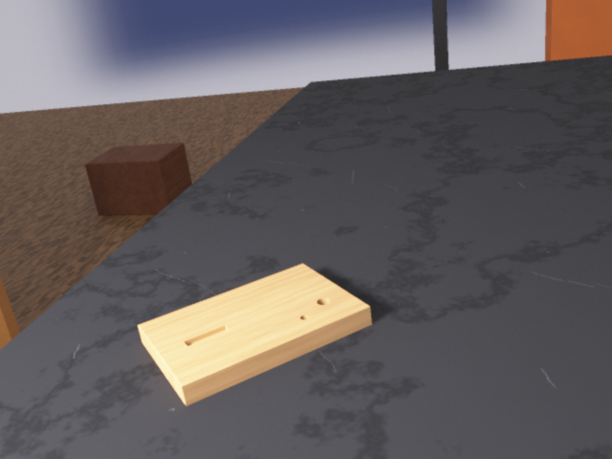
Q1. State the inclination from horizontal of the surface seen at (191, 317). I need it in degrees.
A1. 0

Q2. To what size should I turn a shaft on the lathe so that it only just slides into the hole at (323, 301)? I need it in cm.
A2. 0.9

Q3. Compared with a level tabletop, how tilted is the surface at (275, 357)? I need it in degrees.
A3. 90

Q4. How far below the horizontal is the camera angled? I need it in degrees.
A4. 23

